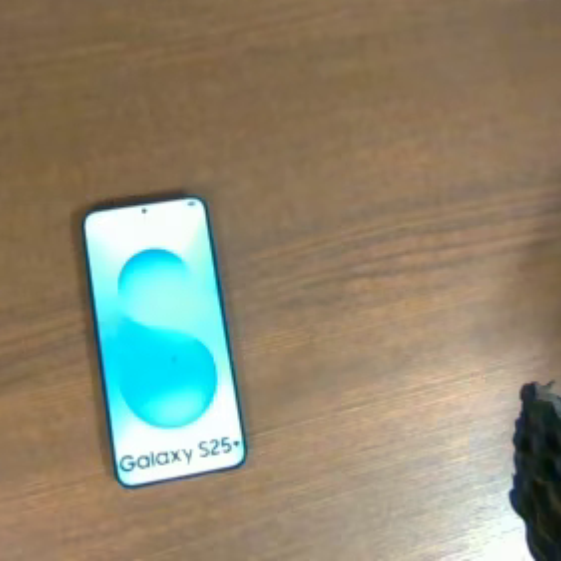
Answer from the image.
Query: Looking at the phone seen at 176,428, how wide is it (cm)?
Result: 7.3 centimeters
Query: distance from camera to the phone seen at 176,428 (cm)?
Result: 36.3 centimeters
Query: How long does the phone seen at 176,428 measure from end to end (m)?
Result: 0.155 meters
